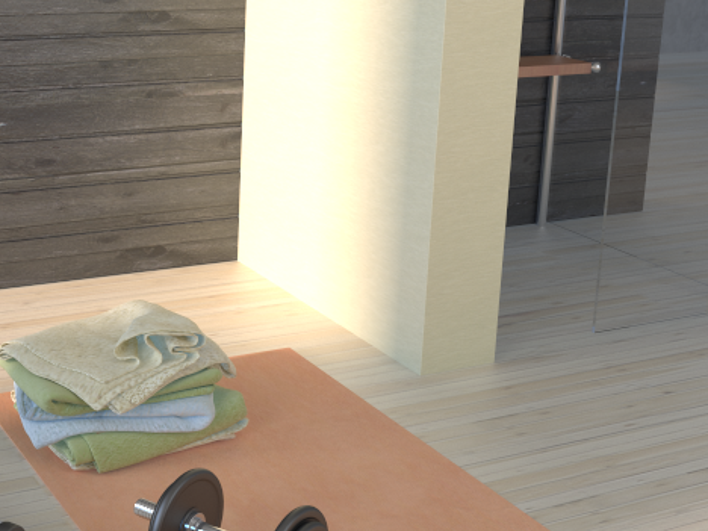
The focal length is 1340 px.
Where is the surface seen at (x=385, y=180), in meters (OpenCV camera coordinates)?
(0.07, -0.19, 2.97)

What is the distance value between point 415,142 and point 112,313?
0.73m

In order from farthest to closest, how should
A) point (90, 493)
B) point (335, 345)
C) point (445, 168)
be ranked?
point (335, 345) → point (445, 168) → point (90, 493)

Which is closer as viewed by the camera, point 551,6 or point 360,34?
point 360,34

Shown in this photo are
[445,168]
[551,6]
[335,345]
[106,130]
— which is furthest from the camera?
[551,6]

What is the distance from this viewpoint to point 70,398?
2.38 m

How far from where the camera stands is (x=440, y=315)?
9.61ft

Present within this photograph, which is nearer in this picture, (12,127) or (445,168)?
(445,168)

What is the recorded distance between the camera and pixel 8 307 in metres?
3.19

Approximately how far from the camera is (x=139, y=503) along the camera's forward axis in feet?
6.86

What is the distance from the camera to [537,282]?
11.9ft

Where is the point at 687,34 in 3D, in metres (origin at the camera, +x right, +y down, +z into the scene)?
(0.76, -0.53, 3.11)

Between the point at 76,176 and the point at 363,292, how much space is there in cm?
81

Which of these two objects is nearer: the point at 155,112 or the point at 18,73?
the point at 18,73

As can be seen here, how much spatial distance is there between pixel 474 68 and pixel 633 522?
0.97 meters

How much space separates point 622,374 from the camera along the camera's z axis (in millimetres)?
3026

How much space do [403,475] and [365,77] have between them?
0.95 m

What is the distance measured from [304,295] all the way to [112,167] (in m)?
0.59

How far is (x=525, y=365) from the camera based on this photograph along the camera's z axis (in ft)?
9.98

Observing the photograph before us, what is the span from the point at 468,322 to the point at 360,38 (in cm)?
67

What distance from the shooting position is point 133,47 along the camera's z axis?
10.9 feet

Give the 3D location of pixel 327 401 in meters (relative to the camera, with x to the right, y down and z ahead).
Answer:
(-0.06, 0.28, 2.77)

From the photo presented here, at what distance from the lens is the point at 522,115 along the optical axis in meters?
4.03
